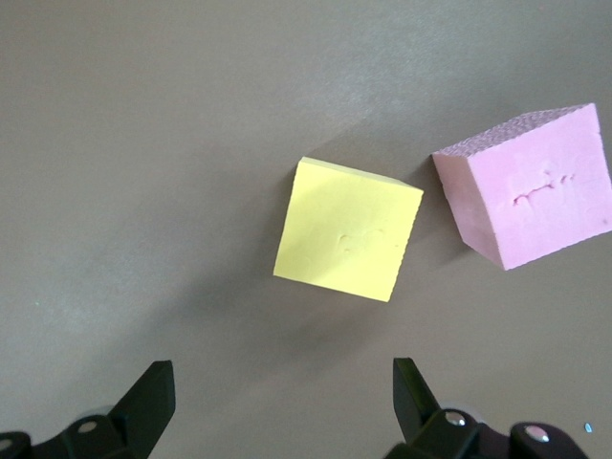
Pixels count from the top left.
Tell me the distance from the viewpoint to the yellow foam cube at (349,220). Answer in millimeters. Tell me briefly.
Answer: 181 mm, roughly.
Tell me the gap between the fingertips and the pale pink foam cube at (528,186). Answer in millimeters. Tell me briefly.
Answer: 142 mm from the fingertips.
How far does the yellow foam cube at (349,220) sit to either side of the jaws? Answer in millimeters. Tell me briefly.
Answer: Approximately 31 mm to the right.
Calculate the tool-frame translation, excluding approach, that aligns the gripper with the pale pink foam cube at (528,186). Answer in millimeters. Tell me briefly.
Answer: It's 116 mm to the right and 79 mm up.
